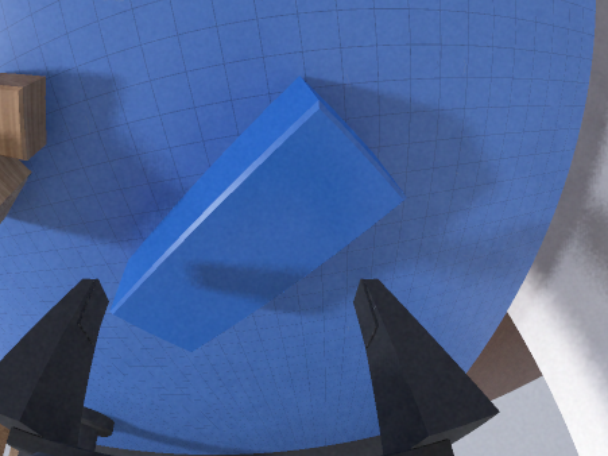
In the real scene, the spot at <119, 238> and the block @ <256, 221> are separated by nine centimetres, point to point.
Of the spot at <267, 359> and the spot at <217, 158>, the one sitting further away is the spot at <267, 359>.
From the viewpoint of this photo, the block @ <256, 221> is eleven centimetres away.
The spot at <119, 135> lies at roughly twelve centimetres from the camera.
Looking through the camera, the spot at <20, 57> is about eight centimetres away.
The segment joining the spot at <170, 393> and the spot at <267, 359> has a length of twelve centimetres.
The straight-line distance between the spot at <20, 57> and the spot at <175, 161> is nine centimetres.
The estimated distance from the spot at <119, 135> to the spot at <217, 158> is five centimetres.
